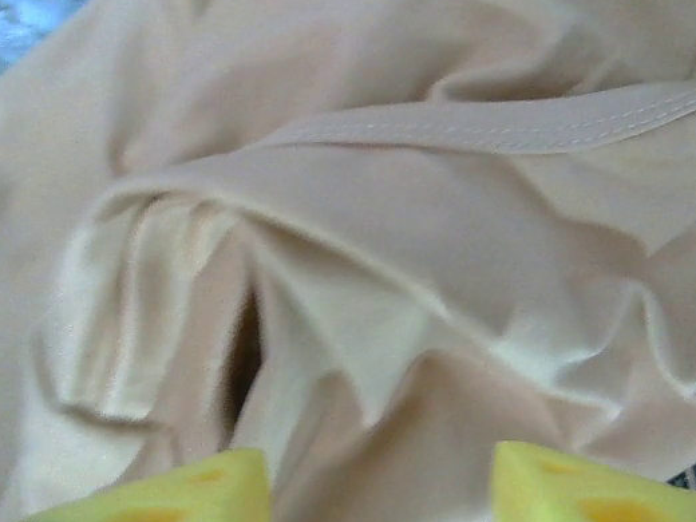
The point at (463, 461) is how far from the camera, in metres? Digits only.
0.140
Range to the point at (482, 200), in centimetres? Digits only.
12.0
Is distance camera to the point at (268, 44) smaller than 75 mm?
No.
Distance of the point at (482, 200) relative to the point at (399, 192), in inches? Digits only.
0.8
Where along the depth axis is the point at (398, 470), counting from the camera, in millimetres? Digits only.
142
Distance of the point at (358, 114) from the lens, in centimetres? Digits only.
12.4
